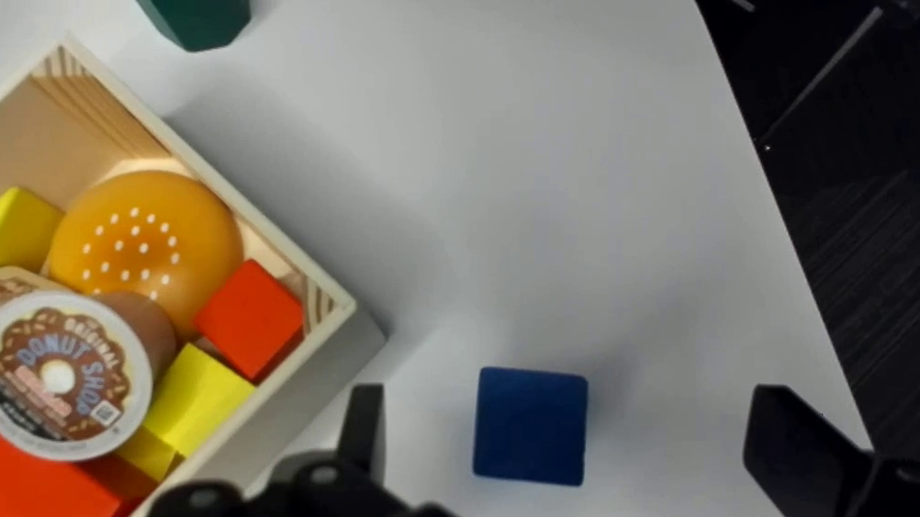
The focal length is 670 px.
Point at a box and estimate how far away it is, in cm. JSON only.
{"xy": [66, 131], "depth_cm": 23.2}
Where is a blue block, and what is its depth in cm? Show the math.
Position in the image: (531, 402)
Opposite edges: (476, 421), (585, 431)
Size in pixels = sqrt((585 - 476)^2 + (431 - 421)^2) = 109 px
Physical size: about 2.9 cm
Depth = focal length * physical size / size in pixels = 670 * 2.9 / 109 = 17.8 cm
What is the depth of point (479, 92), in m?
0.264
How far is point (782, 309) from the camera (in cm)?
24.6
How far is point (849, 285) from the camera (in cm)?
106.9
